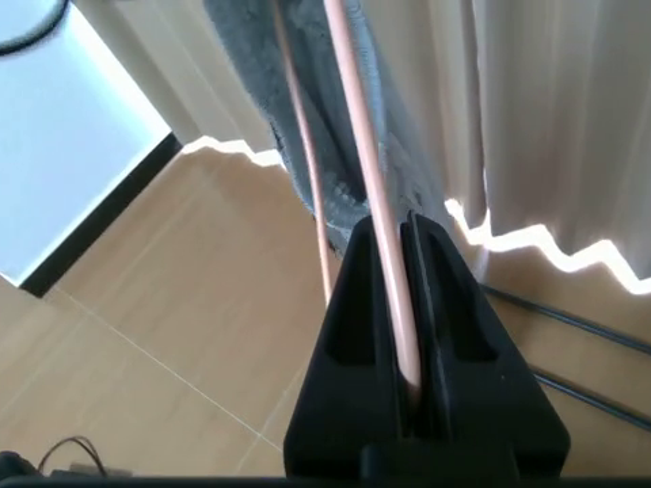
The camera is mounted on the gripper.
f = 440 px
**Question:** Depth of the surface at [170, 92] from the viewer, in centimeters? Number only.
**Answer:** 145.3

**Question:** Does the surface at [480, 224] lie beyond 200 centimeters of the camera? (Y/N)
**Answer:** N.

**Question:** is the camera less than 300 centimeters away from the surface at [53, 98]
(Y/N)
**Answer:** Y.

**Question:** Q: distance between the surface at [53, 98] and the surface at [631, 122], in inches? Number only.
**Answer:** 69.6

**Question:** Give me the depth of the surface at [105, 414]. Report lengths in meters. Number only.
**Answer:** 1.368

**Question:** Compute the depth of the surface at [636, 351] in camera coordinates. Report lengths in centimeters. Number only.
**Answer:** 90.0

